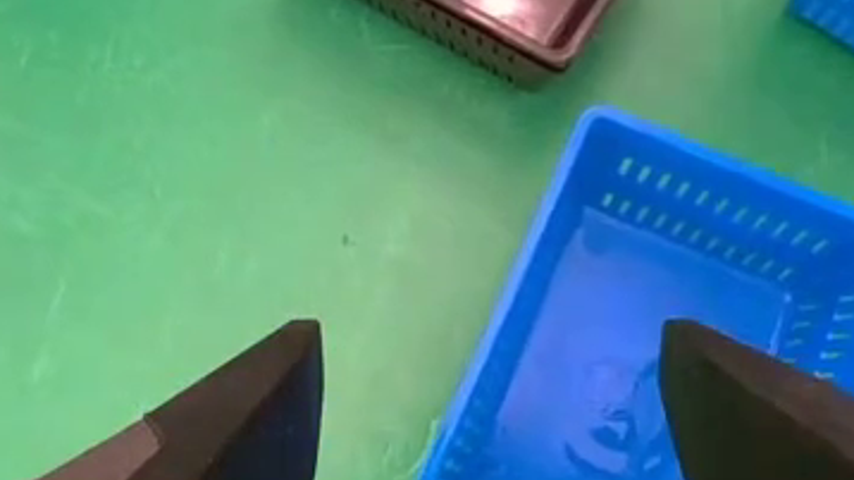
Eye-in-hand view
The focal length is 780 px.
How far forward until the jaws are level with the blue basket @ (676, 232)?
[A] 17.8 cm
[B] 10.5 cm
[A]

what's the side-to-side gap from the fingers to the blue basket @ (676, 232)
[A] right by 8.6 cm
[B] left by 8.6 cm
[A]

